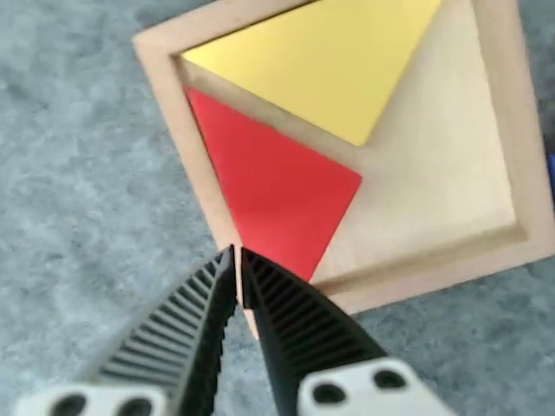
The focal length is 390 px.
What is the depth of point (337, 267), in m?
0.16
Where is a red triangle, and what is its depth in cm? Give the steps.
Position in the image: (278, 191)
Edges: (231, 216), (277, 130)
Span in the image = sqrt((277 - 231)^2 + (216 - 130)^2) = 98 px
Physical span ≈ 3.6 cm
Distance = focal length * physical span / span in the image = 390 * 3.6 / 98 = 14.3 cm
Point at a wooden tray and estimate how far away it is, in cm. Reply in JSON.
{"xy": [165, 78], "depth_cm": 13.5}
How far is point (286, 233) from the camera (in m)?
0.14
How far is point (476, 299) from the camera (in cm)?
16.2
